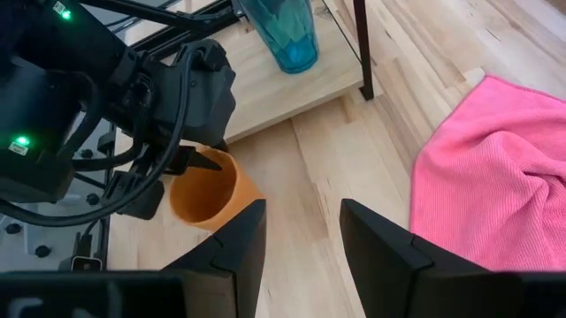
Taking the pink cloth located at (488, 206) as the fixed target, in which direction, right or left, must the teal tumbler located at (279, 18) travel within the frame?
right
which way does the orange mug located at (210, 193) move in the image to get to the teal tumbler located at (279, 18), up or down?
up
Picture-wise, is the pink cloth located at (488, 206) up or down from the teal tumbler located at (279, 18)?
down
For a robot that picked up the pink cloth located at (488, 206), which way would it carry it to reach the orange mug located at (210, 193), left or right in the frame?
left
